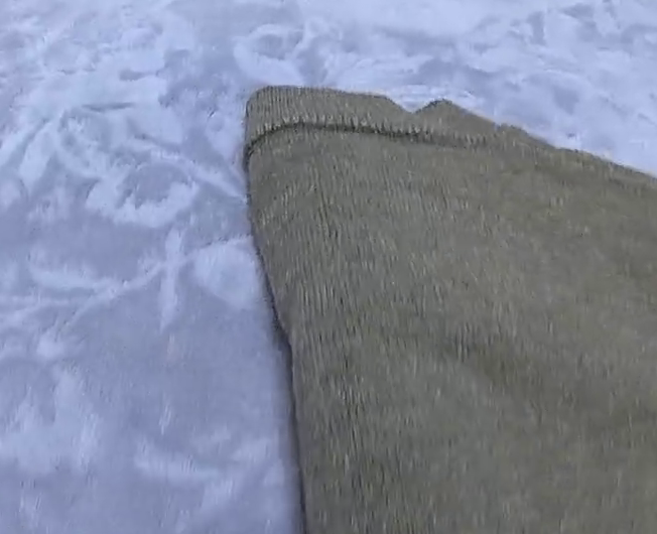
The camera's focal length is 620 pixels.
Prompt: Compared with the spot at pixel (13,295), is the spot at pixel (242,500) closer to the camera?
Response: yes

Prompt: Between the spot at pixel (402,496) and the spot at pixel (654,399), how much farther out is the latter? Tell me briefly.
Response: Around 33 millimeters deeper.

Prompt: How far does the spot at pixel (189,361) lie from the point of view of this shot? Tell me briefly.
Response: It's 179 millimeters away.

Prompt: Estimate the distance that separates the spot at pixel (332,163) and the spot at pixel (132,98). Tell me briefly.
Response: ~83 millimeters

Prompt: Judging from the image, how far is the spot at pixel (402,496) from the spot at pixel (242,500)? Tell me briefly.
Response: Estimated: 46 millimeters.

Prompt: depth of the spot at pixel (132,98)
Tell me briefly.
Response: 230 millimeters.

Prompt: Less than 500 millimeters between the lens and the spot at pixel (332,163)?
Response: yes

